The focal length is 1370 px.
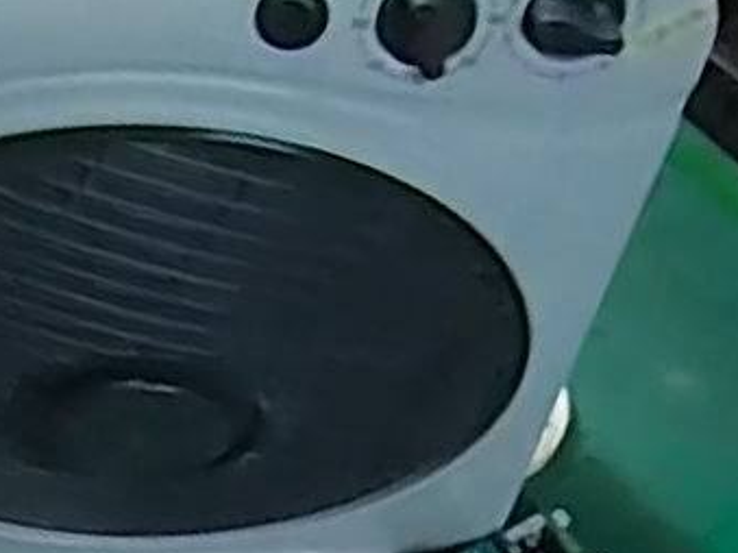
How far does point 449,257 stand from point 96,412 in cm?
16.0

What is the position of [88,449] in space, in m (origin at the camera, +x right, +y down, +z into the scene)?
(-0.122, 0.075, 0.585)

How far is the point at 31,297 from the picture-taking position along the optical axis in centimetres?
50.3

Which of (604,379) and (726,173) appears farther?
(726,173)

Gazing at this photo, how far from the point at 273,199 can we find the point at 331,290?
0.054 m

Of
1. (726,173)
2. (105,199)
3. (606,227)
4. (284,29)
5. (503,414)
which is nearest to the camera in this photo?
(284,29)

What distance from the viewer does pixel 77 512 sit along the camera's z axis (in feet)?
2.187

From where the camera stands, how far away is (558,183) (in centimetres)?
49.5

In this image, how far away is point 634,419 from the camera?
836 mm

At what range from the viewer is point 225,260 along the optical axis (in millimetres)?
497

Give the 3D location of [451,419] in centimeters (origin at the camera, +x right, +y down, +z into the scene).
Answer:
(3.7, 6.4, 62.0)

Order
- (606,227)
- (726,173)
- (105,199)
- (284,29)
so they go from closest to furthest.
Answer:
(284,29) → (105,199) → (606,227) → (726,173)

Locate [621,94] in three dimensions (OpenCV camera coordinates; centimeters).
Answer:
(8.1, -5.8, 46.4)

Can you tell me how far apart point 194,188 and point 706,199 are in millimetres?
580

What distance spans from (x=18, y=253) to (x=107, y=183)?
0.158ft

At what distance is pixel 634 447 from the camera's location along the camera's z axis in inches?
32.26

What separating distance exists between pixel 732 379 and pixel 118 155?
0.525m

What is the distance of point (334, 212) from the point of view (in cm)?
48.9

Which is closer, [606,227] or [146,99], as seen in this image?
[146,99]

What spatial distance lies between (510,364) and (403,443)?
2.94 inches

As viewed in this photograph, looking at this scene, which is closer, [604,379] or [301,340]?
[301,340]

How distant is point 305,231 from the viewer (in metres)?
0.493

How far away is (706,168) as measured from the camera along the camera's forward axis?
99.0cm
